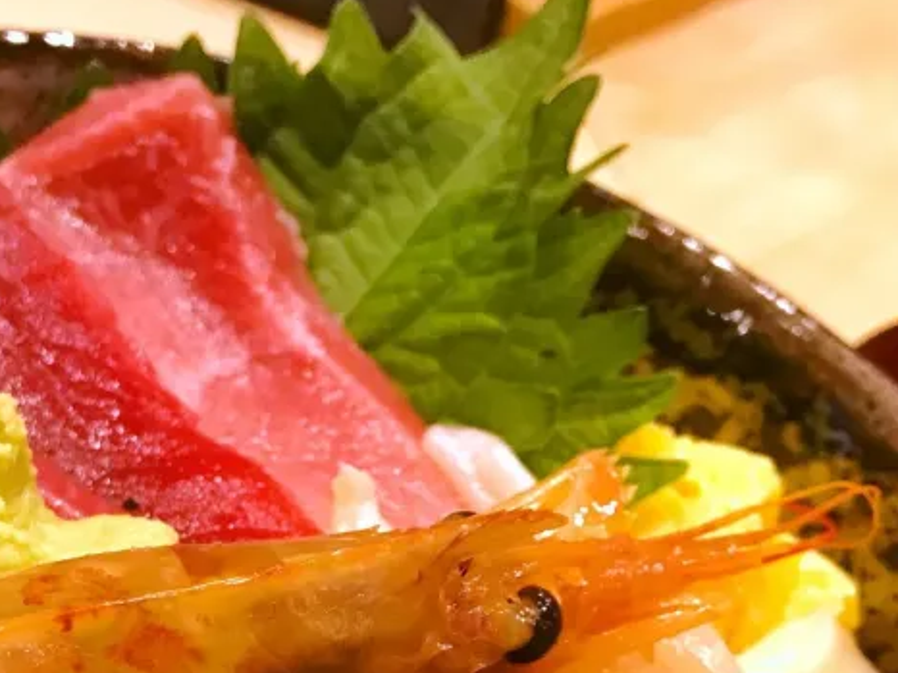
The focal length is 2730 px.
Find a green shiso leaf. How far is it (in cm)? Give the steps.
Location: (457, 216)
Endpoints: (334, 12), (596, 444)
Apparent span = √((596 - 334)² + (444 - 12)²) = 505 px
Actual span ≈ 5.1 cm
Distance = focal length × actual span / apparent span = 2730 × 5.1 / 505 = 27.6 cm
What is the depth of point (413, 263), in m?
0.274
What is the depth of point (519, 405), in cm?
27.0
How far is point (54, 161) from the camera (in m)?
0.259
